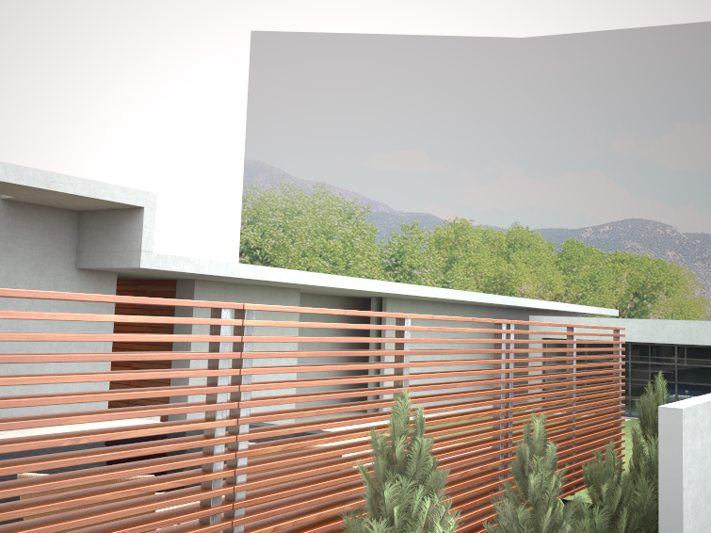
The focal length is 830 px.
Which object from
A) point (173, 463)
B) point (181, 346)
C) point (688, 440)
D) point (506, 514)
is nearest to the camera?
point (173, 463)

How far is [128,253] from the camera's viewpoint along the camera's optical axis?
12596 mm

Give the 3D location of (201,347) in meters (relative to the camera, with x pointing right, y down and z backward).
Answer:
(-2.89, 1.53, -15.69)

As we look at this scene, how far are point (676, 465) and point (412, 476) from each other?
331 cm

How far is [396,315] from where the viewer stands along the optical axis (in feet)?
18.8

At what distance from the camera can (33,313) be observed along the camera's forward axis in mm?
3315

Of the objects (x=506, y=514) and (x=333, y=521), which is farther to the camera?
(x=506, y=514)

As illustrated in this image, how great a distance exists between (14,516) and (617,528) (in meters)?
5.45

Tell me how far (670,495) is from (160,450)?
4412mm

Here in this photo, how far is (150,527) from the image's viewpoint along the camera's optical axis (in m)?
3.84

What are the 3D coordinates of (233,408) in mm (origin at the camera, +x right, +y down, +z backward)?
(-633, 731, -4323)

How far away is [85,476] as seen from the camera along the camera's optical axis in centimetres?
354

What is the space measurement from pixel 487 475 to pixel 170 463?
146 inches

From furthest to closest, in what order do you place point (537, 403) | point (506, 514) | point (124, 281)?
point (124, 281) → point (537, 403) → point (506, 514)

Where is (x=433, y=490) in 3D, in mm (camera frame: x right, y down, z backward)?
(389, 1115, -4221)

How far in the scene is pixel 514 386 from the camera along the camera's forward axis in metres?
7.72

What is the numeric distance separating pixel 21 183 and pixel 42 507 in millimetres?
8233

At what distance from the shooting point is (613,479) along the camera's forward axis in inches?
287

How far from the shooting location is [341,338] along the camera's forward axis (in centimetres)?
517

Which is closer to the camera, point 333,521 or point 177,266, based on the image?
point 333,521

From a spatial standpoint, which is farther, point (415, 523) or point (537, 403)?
point (537, 403)

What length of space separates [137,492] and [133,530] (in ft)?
0.53

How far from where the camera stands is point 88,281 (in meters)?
13.5
